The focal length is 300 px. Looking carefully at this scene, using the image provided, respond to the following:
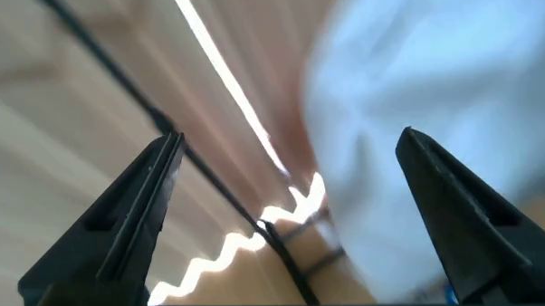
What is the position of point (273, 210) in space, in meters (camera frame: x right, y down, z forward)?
(0.004, 0.239, 1.232)

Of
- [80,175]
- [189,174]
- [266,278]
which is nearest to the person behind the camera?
[80,175]

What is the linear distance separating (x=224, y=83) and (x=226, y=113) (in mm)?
99

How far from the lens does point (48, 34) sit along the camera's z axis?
51.7 centimetres

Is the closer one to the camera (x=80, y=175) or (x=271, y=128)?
(x=80, y=175)

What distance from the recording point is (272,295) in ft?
3.648

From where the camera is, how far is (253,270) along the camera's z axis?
3.905 ft

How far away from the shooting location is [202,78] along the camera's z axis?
0.702 meters

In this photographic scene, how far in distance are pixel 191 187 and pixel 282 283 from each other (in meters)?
0.525

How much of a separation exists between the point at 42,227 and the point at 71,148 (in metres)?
0.266

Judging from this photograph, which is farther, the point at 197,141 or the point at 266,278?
the point at 266,278

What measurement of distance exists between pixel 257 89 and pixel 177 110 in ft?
0.700

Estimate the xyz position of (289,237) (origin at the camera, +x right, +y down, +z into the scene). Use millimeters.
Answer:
(67, 347, 1211)

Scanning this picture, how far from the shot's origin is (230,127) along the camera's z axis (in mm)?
843

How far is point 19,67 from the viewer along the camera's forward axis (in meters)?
0.526

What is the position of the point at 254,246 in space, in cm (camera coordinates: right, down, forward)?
(-7.6, 39.4, 123.8)

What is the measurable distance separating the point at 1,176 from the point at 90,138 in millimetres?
201

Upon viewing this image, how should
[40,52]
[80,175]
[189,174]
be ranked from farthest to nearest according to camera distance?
[189,174] > [80,175] > [40,52]

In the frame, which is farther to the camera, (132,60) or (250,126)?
(250,126)

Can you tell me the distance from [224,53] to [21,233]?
678 millimetres

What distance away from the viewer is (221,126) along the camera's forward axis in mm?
840

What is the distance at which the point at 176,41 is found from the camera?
2.034 feet

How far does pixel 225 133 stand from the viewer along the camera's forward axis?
865 mm
